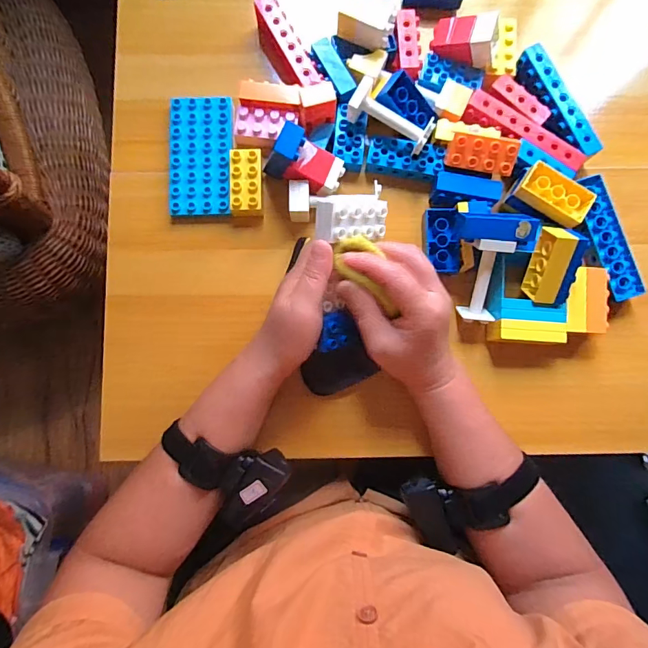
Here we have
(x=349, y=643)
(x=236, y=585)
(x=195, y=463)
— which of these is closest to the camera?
(x=349, y=643)

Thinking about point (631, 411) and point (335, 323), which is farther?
point (631, 411)

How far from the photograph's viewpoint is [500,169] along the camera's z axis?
1.334 ft

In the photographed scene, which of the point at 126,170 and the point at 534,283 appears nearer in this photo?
the point at 534,283

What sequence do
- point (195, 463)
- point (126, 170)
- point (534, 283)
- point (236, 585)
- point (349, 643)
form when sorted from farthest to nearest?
point (126, 170) > point (534, 283) > point (195, 463) > point (236, 585) > point (349, 643)

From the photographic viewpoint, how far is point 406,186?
44.4cm

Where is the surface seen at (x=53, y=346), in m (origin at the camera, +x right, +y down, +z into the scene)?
(-0.559, 0.046, 0.867)

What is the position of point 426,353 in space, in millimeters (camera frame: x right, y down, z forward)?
(83, 24, 344)

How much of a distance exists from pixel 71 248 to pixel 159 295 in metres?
0.311

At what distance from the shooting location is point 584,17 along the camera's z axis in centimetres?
141.5

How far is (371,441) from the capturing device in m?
0.425

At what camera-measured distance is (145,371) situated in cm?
42.6

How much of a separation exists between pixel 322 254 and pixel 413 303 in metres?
0.081

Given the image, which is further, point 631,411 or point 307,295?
point 631,411

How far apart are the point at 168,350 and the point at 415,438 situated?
0.874 ft

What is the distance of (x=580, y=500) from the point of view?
609mm

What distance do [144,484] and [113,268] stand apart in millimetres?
217

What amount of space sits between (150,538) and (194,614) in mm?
106

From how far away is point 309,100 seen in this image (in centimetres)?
38.8

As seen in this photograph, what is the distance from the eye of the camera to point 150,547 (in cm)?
35.6

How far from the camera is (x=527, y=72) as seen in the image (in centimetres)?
43.4

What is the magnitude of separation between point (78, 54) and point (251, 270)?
616 mm

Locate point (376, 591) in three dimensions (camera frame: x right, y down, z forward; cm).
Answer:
(3.5, 18.0, 28.3)
